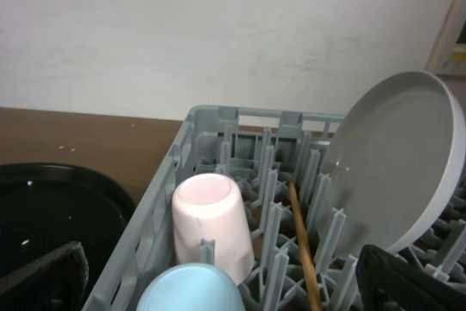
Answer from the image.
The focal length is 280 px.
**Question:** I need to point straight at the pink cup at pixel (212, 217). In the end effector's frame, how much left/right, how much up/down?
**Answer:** left: 4 millimetres; down: 61 millimetres

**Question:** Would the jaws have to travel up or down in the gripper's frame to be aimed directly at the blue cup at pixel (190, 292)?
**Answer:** down

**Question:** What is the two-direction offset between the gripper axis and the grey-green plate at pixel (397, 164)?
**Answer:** right: 162 millimetres; down: 42 millimetres

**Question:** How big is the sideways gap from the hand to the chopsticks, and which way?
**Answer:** right: 89 millimetres

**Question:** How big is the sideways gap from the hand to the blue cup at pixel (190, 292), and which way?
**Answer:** left: 15 millimetres

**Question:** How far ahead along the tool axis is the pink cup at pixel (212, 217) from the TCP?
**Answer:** 103 millimetres

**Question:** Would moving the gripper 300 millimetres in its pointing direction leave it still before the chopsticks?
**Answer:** nope

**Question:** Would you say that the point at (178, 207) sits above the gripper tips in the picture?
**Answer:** yep

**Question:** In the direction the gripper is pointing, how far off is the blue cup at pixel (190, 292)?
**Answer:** 36 millimetres

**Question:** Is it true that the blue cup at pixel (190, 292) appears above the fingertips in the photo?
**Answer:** nope

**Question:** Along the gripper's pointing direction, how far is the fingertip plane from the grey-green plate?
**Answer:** 156 millimetres

